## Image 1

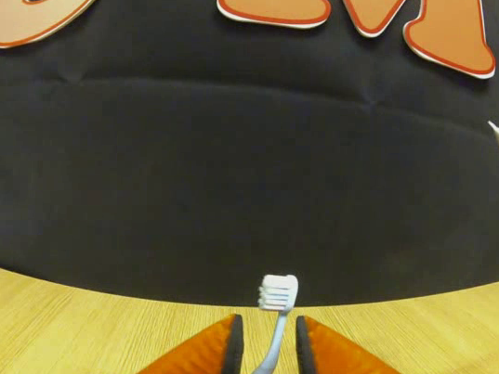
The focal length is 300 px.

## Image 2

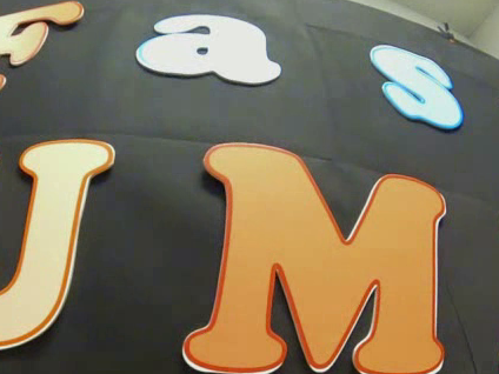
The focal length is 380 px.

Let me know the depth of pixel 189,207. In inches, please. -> 18.7 inches
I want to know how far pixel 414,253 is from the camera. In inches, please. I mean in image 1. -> 14.0 inches
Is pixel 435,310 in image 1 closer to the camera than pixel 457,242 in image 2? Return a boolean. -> true
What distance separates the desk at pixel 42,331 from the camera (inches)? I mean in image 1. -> 9.6 inches
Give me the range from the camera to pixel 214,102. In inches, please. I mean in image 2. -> 23.2 inches
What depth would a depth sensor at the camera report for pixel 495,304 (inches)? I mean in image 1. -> 12.7 inches
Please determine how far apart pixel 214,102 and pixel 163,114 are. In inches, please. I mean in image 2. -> 3.3 inches
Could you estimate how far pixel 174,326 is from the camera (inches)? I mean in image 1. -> 12.4 inches
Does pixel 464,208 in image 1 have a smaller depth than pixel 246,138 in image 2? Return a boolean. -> true
